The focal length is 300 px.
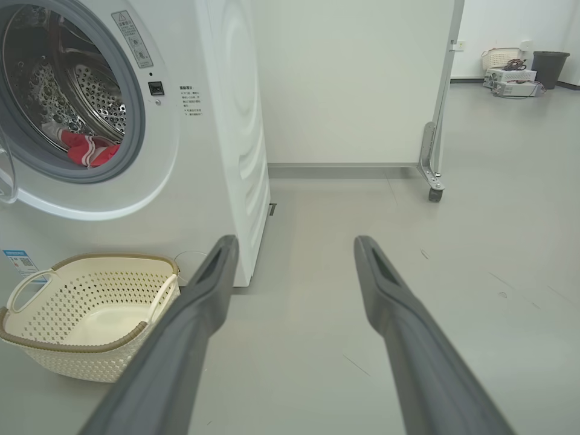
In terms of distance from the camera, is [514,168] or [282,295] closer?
[282,295]

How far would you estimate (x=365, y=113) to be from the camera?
1081 millimetres

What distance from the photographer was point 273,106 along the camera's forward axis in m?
1.081

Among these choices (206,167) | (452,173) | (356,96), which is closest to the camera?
(206,167)

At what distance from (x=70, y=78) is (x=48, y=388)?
0.660 m

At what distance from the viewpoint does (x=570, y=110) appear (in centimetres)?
212.4

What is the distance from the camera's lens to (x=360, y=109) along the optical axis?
1.075 m

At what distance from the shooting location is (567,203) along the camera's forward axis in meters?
1.041

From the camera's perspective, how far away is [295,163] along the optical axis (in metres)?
1.198

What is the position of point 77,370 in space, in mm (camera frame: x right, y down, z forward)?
(-383, 274, 508)

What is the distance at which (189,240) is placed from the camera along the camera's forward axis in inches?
24.91

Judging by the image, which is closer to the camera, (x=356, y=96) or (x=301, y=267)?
(x=301, y=267)

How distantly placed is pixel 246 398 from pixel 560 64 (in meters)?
3.299

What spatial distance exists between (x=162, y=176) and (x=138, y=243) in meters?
0.176

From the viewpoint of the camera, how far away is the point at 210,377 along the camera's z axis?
0.543m

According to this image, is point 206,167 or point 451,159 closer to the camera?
point 206,167

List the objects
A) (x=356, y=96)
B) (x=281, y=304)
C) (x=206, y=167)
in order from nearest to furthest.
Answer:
1. (x=206, y=167)
2. (x=281, y=304)
3. (x=356, y=96)

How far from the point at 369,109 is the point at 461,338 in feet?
2.574

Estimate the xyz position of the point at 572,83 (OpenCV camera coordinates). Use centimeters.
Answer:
(239.0, -113.6, 255.7)

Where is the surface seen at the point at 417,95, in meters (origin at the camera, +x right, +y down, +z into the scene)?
(0.429, -0.407, 1.042)

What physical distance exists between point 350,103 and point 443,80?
0.306m

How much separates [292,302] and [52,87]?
0.715 meters

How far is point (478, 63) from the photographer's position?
2.785m
